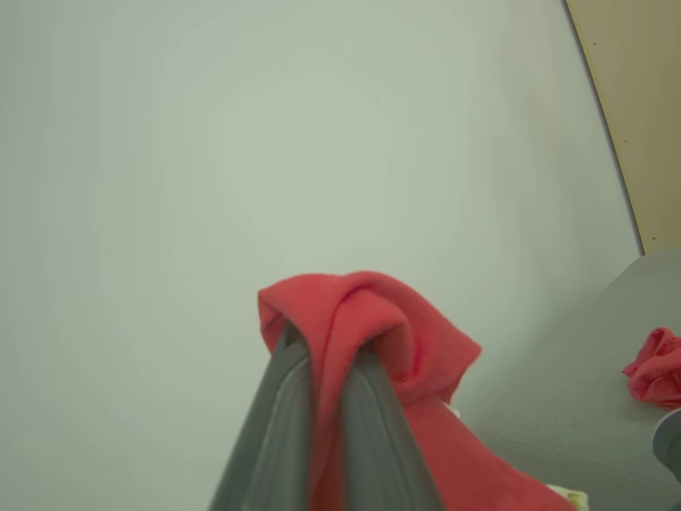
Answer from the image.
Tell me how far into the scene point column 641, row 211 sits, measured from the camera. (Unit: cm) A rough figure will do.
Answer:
~153 cm
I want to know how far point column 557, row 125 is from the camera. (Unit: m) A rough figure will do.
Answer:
~1.21 m
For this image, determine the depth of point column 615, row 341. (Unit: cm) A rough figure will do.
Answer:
~68 cm
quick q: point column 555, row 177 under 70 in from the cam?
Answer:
yes
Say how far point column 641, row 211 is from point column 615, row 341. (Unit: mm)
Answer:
~1223 mm
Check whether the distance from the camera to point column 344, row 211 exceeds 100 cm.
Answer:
no
